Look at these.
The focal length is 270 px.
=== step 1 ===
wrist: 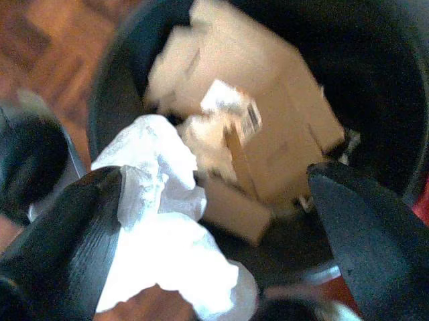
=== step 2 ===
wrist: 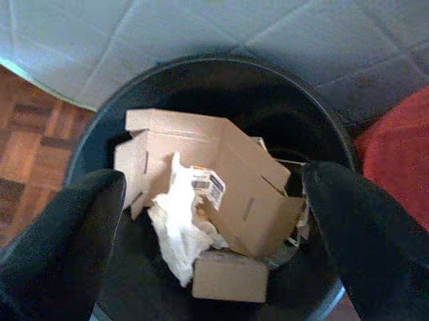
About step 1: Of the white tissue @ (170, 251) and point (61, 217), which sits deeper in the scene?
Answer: The white tissue @ (170, 251)
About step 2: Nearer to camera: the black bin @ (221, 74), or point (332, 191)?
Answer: Point (332, 191)
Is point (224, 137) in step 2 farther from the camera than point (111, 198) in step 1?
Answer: Yes
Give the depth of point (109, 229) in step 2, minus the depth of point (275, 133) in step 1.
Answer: -25.7 centimetres
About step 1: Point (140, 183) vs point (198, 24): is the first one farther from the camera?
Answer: No
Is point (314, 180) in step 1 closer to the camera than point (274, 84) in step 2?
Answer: Yes
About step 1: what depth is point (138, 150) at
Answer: 11.6 centimetres
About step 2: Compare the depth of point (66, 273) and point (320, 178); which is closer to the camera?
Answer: Point (66, 273)
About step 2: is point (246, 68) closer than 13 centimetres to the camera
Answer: No
